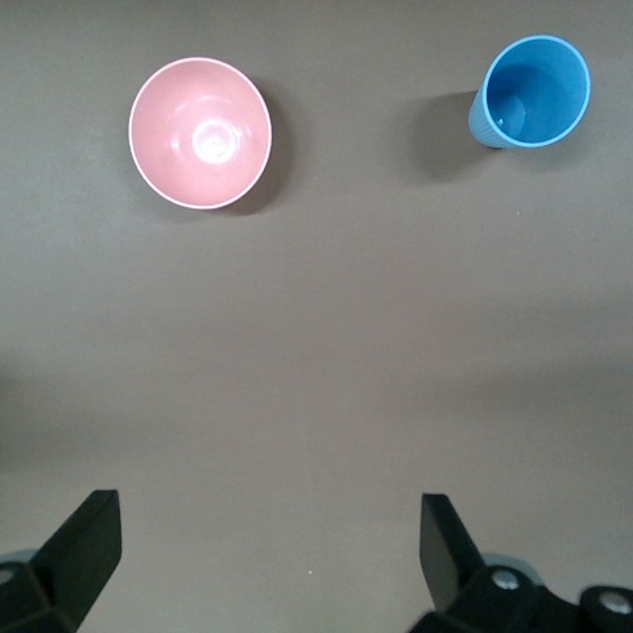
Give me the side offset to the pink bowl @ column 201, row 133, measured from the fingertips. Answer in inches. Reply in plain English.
Roughly 3.8 inches to the left.
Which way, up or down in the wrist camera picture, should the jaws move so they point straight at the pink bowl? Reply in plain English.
The answer is up.
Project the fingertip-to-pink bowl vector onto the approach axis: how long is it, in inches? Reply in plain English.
Still 14.9 inches.
